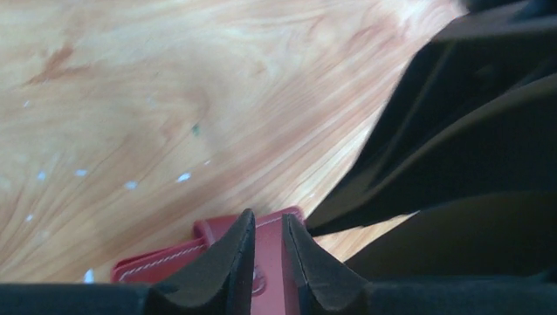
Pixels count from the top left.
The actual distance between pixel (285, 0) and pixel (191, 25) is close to 8.2 centimetres.
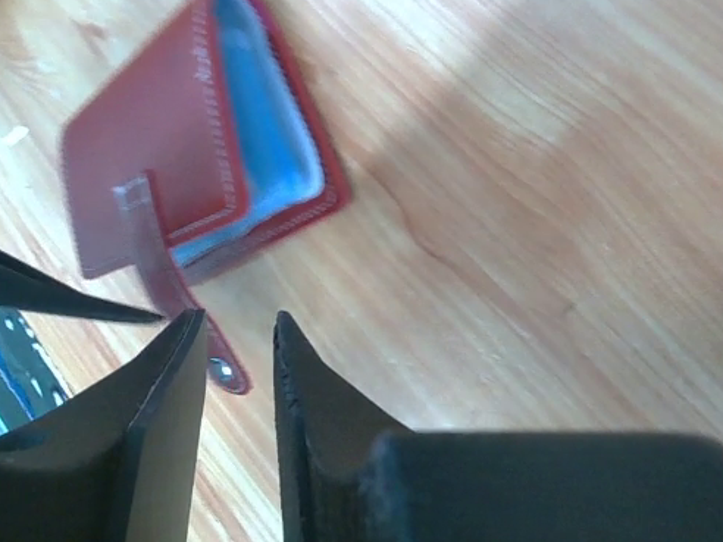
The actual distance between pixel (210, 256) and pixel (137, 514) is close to 16.8 centimetres.
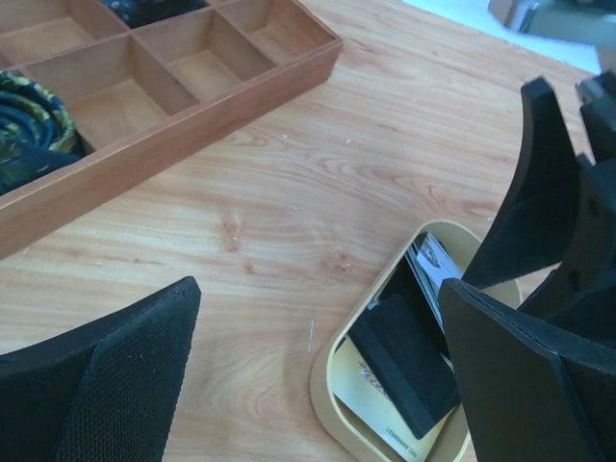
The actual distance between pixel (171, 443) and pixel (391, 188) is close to 27.4 centimetres.
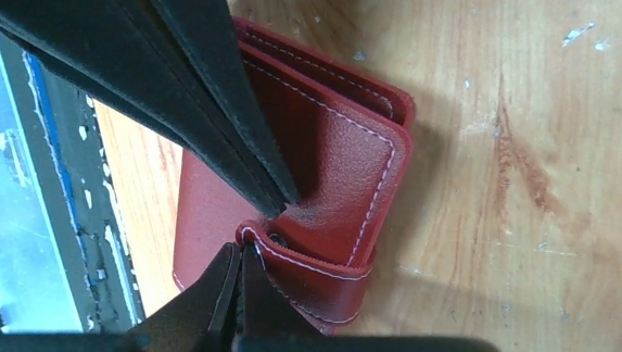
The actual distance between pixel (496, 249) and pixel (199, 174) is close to 9.0 centimetres.
